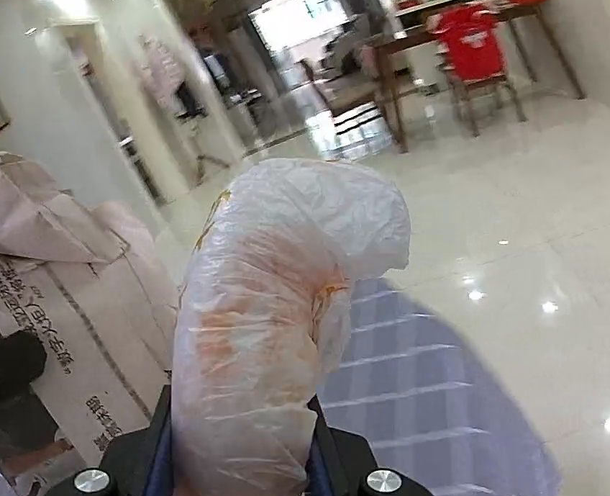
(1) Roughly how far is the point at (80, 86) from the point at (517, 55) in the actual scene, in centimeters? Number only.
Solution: 351.1
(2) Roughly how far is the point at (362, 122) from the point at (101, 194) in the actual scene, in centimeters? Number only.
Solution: 201.3
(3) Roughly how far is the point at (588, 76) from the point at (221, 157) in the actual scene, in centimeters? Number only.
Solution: 344.1
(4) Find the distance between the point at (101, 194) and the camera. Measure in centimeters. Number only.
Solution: 305.3
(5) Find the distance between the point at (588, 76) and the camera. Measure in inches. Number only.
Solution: 90.7
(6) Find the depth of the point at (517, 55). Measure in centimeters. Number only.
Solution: 319.1
